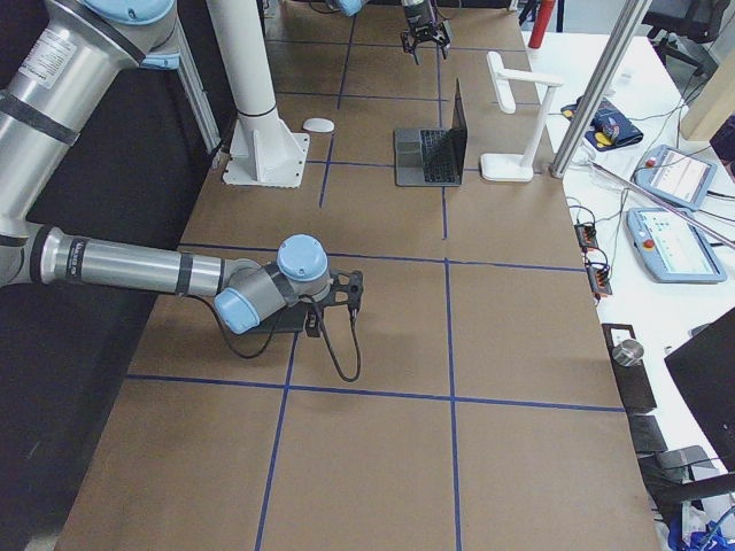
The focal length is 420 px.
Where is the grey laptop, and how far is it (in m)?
(424, 155), 1.493 m
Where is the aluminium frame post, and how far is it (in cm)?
(590, 110), 122.0 cm
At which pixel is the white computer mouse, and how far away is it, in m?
(311, 124), 1.581 m
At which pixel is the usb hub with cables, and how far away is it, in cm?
(586, 231), 138.7 cm
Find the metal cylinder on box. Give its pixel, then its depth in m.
(628, 352), 1.082 m
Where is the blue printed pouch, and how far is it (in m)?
(609, 126), 1.721 m
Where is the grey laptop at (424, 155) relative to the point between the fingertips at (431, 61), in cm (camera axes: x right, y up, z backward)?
0.7, -23.2, -20.3
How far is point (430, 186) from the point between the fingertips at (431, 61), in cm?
37.7
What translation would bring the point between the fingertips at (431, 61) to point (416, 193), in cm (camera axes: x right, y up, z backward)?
-3.3, -38.2, -10.8
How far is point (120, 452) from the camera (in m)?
0.94
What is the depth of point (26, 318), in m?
0.82
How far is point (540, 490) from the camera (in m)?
0.89
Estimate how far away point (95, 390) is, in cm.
108.6
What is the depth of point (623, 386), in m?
1.05
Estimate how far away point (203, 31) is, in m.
1.13
